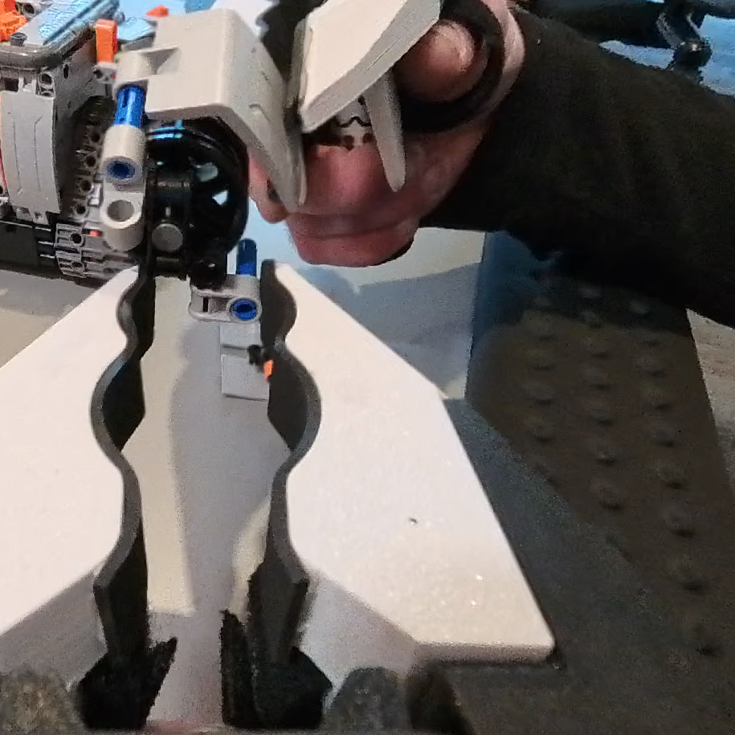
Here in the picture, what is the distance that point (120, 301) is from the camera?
109 millimetres

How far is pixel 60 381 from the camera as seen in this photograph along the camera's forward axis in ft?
0.291

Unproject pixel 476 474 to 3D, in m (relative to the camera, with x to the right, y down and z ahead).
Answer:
(0.012, 0.013, 0.088)

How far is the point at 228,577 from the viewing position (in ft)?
0.727

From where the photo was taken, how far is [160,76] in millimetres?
104

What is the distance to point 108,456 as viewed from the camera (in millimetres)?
79

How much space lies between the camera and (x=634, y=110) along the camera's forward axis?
0.308 m

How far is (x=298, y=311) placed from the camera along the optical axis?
11.5cm

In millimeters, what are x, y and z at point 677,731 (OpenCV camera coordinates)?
(25, 31, 66)

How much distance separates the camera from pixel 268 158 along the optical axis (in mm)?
120

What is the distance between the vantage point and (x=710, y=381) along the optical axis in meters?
1.688
